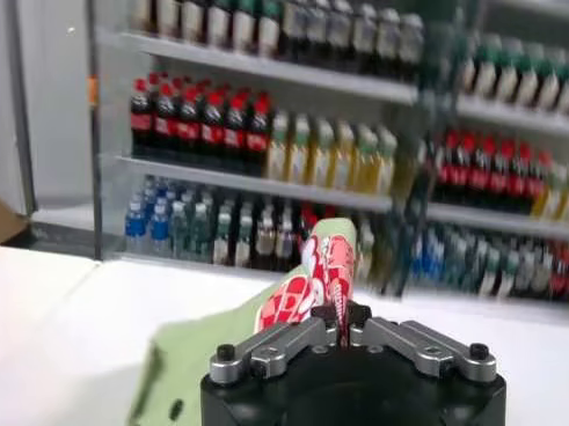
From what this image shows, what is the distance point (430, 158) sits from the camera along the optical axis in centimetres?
113.0

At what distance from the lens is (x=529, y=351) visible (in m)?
0.513

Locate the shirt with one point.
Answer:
(294,305)

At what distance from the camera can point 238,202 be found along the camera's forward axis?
1.467 m

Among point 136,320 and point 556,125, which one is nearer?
point 136,320

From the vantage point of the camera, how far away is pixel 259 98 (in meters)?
1.325

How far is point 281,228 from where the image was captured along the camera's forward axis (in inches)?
52.19

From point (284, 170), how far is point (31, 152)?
53.43 inches

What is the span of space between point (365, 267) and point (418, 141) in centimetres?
48.5

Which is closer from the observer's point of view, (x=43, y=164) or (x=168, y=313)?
(x=168, y=313)

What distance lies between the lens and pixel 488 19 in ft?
4.389

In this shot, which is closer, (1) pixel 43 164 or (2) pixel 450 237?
(2) pixel 450 237

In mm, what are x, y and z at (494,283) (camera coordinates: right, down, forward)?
(798, 267, 1382)

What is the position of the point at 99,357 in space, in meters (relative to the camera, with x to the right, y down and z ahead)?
(-0.191, 0.149, 0.407)

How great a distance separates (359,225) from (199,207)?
1.907 feet

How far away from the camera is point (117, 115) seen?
4.016ft

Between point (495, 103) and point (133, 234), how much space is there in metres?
1.276

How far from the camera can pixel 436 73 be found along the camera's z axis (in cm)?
106.3
